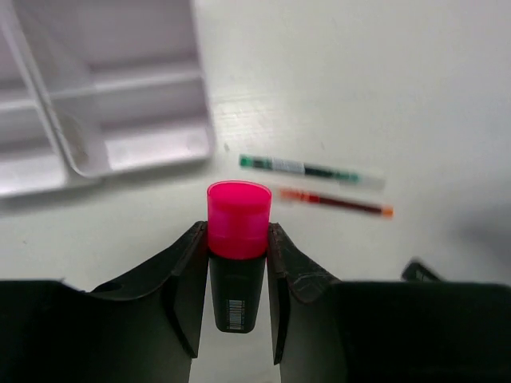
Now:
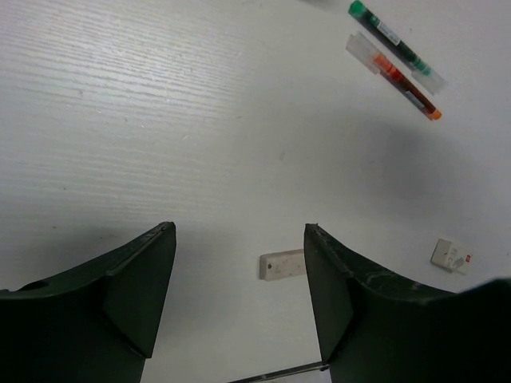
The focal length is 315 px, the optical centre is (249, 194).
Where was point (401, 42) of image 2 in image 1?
[306, 167]
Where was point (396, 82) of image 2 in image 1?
[319, 204]
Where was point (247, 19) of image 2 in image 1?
[142, 219]
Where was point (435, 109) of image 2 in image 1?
[382, 207]
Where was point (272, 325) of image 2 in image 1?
out of view
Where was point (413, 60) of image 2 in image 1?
[332, 175]
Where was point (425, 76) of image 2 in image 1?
[357, 180]
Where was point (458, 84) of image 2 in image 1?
[414, 164]
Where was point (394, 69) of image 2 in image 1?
[306, 195]
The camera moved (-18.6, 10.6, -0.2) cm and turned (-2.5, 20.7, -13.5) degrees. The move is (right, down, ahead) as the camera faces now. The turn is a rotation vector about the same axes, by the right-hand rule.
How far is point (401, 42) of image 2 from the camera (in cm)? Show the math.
Match in image 1: (306, 167)
Lens distortion: small
Corrected for the turn = (306, 167) rotated by (2.5, -20.7, 13.5) degrees = (198, 154)
Parallax in x = 198 - 401 = -203 px
Pixels from centre = 198 - 249 = -51 px
Depth = (focal length * move right - pixels from centre * move ahead) / parallax = (315 * (-18.6) - (-51) * (-0.2)) / (-203) = (-5859 - 10.2) / (-203) = -5869.2 / (-203) = 28.9 cm
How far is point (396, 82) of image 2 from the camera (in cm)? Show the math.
Match in image 1: (319, 204)
Lens distortion: small
Corrected for the turn = (319, 204) rotated by (2.5, -20.7, 13.5) degrees = (202, 193)
Parallax in x = 202 - 396 = -194 px
Pixels from centre = 202 - 249 = -47 px
Depth = (focal length * move right - pixels from centre * move ahead) / parallax = (315 * (-18.6) - (-47) * (-0.2)) / (-194) = (-5859 - 9.4) / (-194) = -5868.4 / (-194) = 30.2 cm
